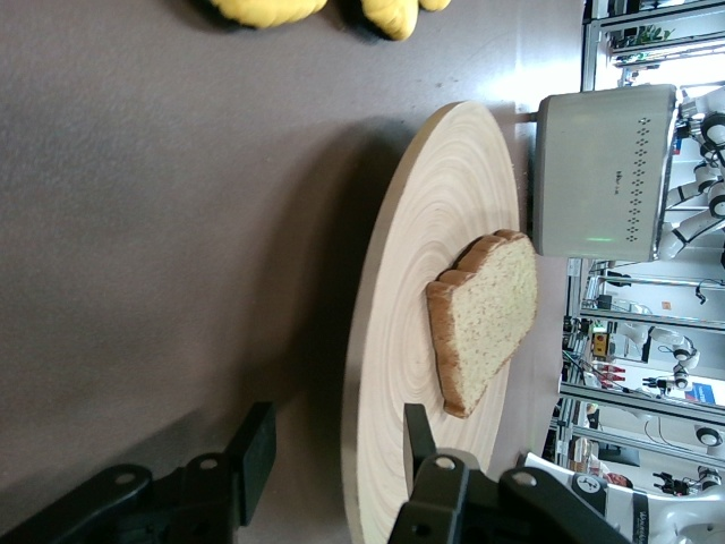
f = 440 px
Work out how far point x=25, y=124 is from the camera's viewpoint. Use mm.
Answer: Roughly 104 mm
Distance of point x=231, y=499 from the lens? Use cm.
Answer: Roughly 9.8 cm
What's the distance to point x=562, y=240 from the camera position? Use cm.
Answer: Roughly 68.3 cm
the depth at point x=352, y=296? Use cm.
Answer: Roughly 24.2 cm
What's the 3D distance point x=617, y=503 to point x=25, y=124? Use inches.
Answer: Roughly 36.5 in
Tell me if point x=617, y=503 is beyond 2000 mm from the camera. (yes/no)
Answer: No
